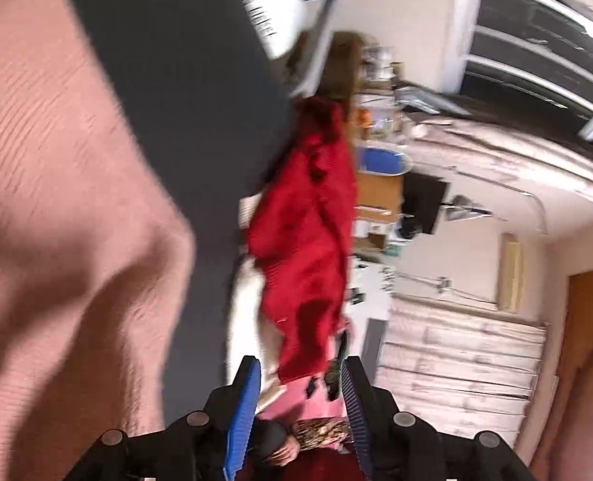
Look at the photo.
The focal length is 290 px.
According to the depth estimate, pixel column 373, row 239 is 272.7 cm from the camera.
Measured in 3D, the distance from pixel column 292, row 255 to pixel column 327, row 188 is 15.9 cm.
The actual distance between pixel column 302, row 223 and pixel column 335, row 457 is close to 88.2 cm.
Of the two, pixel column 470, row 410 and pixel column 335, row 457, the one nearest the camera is pixel column 335, row 457.
